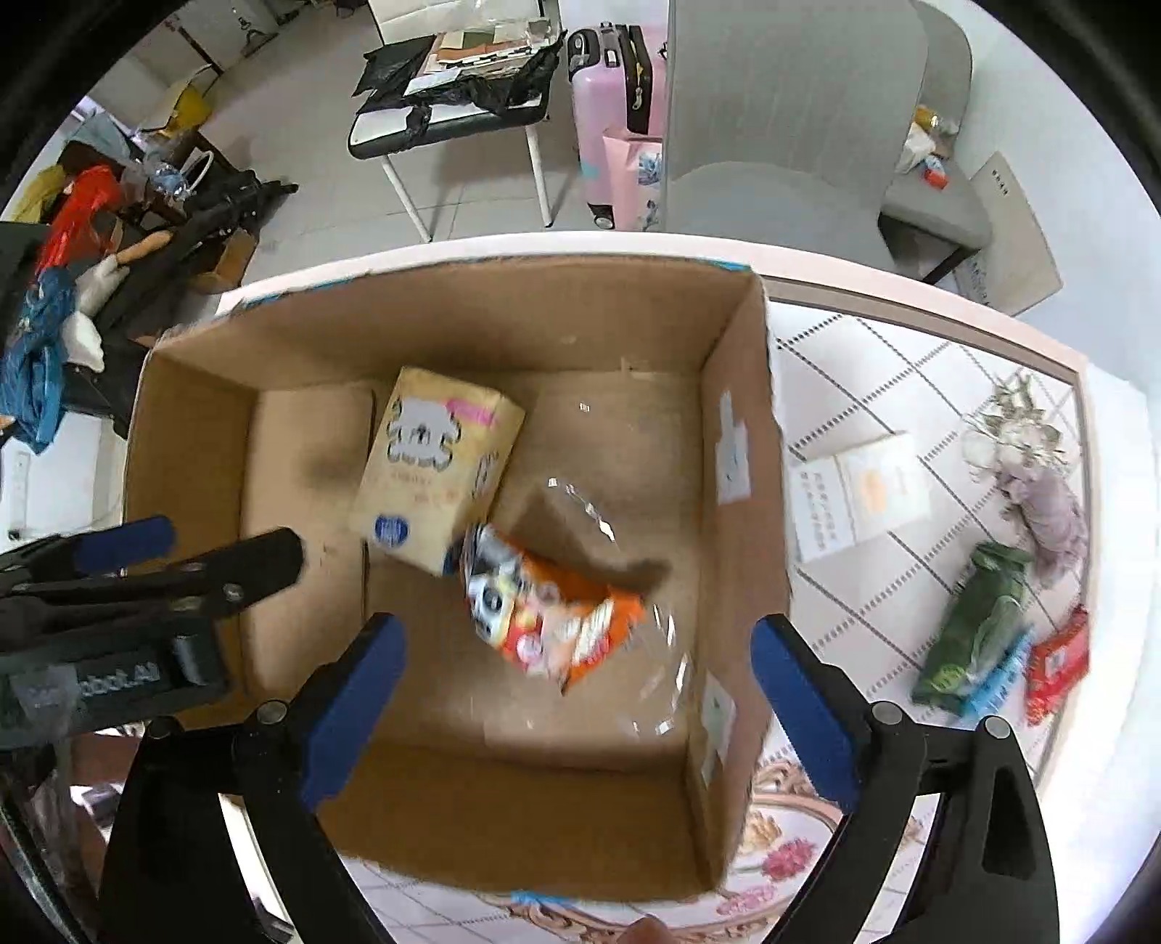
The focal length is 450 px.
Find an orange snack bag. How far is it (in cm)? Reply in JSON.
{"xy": [550, 621], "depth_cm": 19.8}
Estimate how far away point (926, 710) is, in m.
0.222
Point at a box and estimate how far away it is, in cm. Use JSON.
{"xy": [445, 437], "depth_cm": 20.9}
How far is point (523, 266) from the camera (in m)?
0.153
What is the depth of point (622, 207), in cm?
81.5
